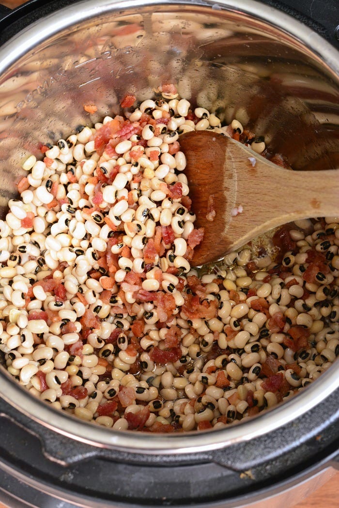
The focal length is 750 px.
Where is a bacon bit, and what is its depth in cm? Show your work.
Location: (283, 241)
Edge pixels: (281, 260), (283, 226)
Size in pixels = √((283 − 281)² + (260 − 226)²) = 34 px
True size ≈ 2.1 cm
Depth = focal length × true size ÷ size in pixels = 750 × 2.1 ÷ 34 = 46.3 cm
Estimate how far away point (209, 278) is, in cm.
46.0
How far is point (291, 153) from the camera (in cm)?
47.4
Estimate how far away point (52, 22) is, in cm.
40.7
